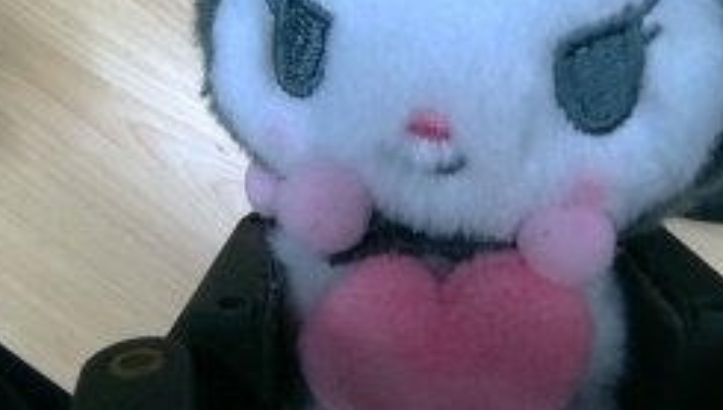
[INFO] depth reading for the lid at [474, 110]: no lid in this image
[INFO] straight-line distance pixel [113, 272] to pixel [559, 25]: 11 inches
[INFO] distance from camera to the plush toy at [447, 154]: 3 inches
